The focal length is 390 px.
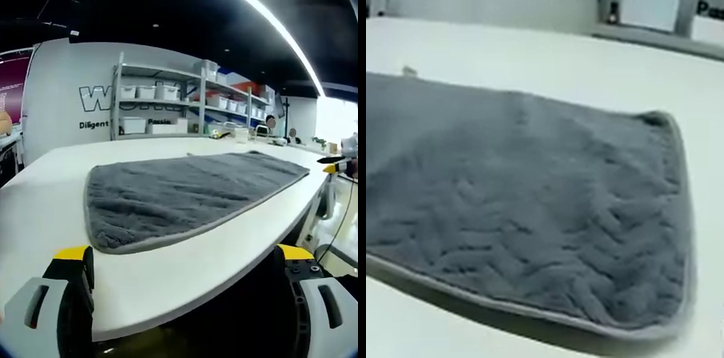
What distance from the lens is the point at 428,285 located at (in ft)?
0.57

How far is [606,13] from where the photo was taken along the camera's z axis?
2.54 meters

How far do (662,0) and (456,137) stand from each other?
7.480 ft

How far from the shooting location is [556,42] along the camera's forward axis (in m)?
0.95

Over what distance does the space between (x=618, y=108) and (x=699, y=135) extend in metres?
0.11

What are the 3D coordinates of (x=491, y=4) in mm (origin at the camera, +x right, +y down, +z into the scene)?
(-399, -1340, 2759)

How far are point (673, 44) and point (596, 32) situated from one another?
1.595 feet

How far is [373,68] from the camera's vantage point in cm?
54.3

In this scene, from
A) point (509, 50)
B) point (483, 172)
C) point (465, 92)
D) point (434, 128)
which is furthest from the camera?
point (509, 50)

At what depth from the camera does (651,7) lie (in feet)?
7.25

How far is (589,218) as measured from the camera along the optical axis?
0.784ft

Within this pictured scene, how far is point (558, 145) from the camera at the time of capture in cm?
33.8

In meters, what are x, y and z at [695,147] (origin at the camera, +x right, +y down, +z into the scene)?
(0.164, -0.031, 0.398)

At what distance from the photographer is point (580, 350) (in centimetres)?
16.2

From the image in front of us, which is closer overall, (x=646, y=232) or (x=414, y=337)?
(x=414, y=337)

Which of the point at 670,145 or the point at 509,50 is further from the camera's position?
the point at 509,50

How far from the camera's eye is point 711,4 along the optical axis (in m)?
2.42

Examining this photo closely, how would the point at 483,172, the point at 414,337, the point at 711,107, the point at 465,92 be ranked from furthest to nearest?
the point at 711,107
the point at 465,92
the point at 483,172
the point at 414,337

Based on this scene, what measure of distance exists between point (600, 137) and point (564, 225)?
0.501 ft

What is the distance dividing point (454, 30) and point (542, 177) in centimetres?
86.1

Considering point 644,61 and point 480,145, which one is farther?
point 644,61

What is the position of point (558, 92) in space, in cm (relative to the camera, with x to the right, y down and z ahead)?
(2.0, -11.7, 52.0)

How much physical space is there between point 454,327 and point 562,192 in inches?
5.06
